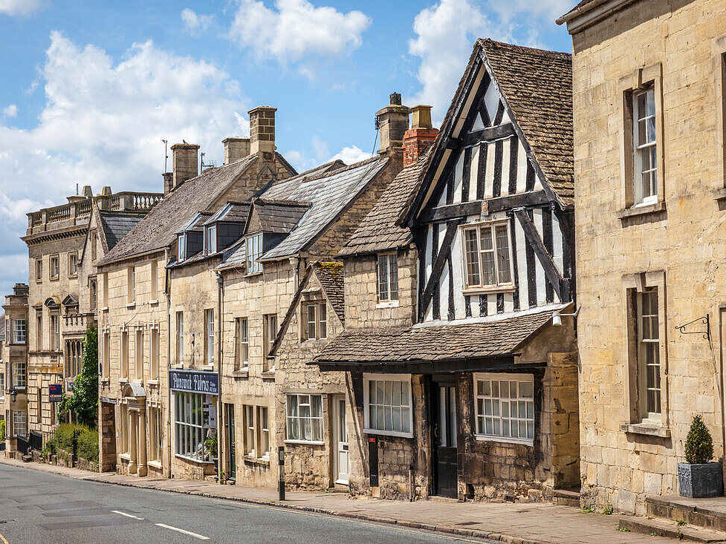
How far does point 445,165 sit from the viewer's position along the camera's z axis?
66.4ft

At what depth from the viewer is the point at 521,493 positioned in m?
17.6

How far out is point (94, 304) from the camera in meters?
48.9

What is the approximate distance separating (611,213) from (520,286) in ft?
11.1

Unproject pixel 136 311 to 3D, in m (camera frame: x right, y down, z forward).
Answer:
(-9.54, 1.66, 38.74)

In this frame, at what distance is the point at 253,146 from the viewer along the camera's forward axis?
1484 inches

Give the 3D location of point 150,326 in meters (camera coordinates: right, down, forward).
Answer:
(-8.62, 2.20, 37.33)

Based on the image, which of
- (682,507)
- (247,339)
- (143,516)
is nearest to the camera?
(682,507)

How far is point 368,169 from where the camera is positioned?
28438 mm

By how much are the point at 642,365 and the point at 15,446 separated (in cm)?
5205

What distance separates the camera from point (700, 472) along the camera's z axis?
1305cm

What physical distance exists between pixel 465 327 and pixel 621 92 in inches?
245

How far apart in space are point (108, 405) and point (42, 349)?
14805 millimetres

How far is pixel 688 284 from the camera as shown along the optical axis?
13.7m

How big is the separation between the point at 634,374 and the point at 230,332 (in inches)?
678

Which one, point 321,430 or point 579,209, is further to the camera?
point 321,430

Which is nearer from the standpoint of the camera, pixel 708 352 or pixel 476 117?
pixel 708 352

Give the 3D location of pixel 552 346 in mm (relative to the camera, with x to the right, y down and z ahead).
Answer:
(3504, 1374, 17036)

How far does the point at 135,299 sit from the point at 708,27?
1176 inches

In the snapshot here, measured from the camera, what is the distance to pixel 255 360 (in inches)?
1103

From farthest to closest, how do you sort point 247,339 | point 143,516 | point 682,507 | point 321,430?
point 247,339 > point 321,430 > point 143,516 > point 682,507

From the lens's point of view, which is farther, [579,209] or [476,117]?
[476,117]

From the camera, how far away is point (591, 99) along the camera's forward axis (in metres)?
16.0
